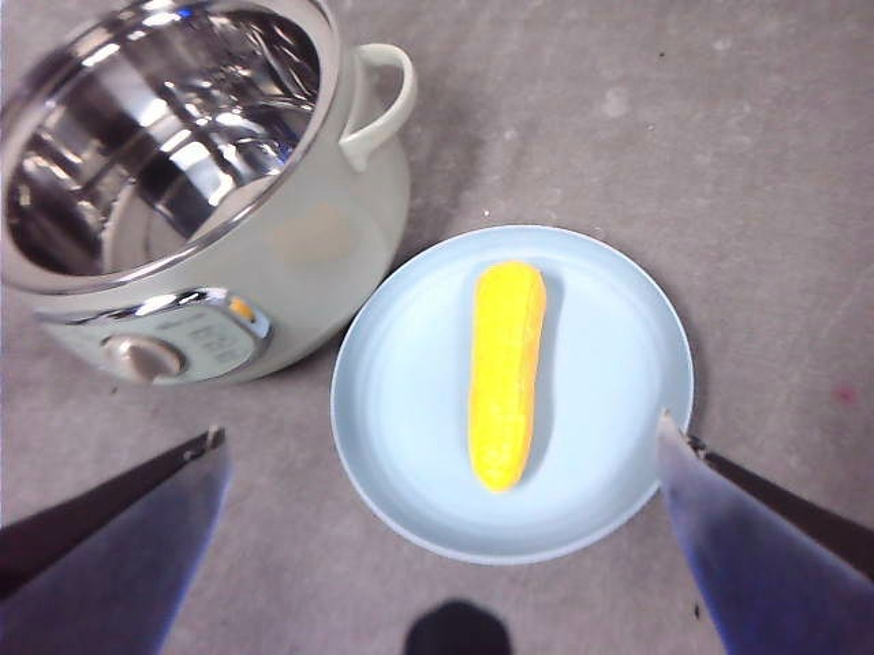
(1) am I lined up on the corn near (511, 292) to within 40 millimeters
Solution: No
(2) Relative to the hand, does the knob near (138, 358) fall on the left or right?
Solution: left
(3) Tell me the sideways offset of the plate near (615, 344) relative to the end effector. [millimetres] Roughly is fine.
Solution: Roughly 97 millimeters to the right.
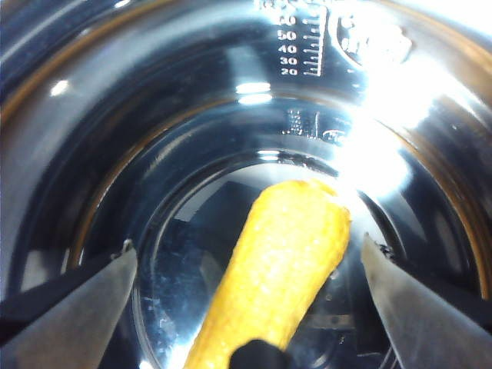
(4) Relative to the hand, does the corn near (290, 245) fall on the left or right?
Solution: right
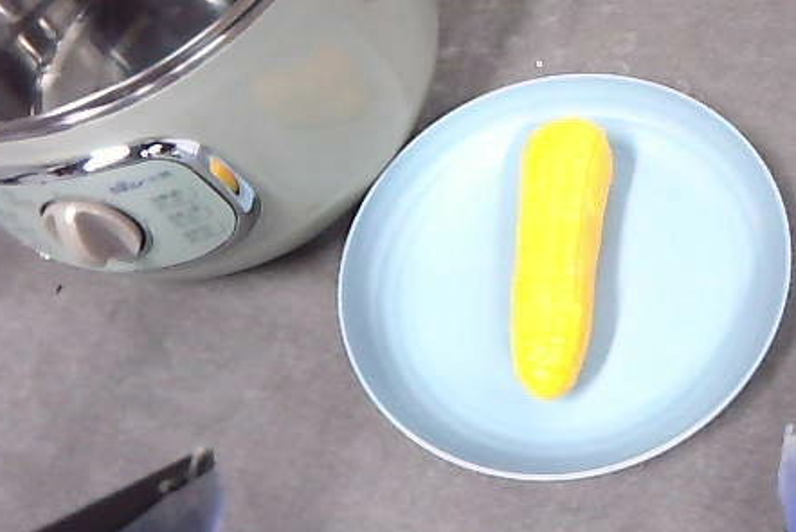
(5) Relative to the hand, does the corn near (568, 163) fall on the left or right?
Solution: right
